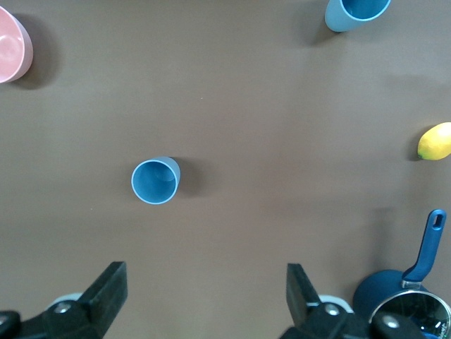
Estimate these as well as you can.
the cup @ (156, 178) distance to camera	21.9 in
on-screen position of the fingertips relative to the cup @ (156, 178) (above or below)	Below
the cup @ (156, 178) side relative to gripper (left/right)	Left
